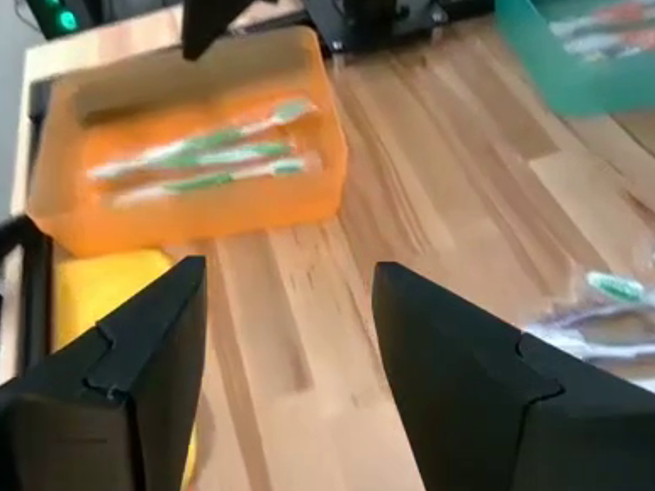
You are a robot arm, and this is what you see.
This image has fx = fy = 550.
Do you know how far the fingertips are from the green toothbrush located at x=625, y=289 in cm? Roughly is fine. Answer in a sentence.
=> The Euclidean distance from the gripper fingertips to the green toothbrush located at x=625, y=289 is 37 cm.
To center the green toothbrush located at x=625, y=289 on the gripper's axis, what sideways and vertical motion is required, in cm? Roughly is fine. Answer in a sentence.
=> The gripper should go 25 cm to the right and 13 cm down.
